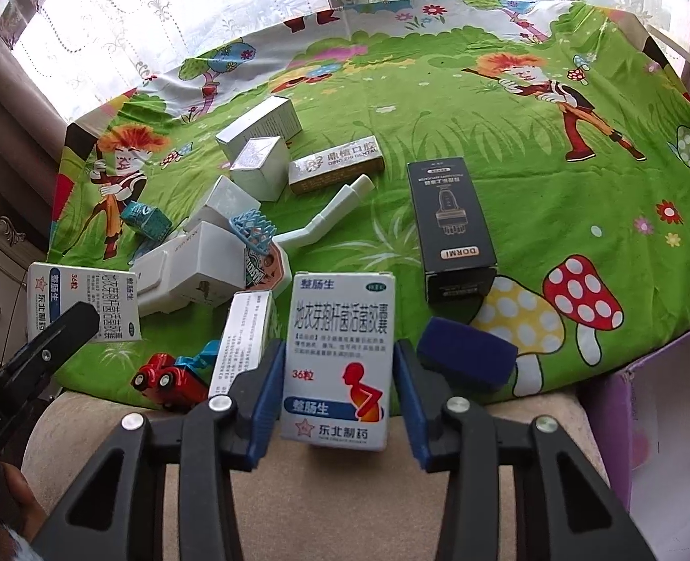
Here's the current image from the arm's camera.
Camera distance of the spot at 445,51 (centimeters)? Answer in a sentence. The camera sees the spot at 445,51 at a depth of 35cm.
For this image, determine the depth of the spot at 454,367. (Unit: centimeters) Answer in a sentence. From the viewpoint of this photo, the spot at 454,367 is 13cm away.
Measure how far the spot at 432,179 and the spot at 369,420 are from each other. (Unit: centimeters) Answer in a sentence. As the crow flies, the spot at 432,179 to the spot at 369,420 is 14cm.
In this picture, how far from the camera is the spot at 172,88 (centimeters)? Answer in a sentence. The distance between the lens and the spot at 172,88 is 44cm.
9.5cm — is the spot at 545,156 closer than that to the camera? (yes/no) no
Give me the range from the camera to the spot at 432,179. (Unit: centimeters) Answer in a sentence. The camera sees the spot at 432,179 at a depth of 17cm.
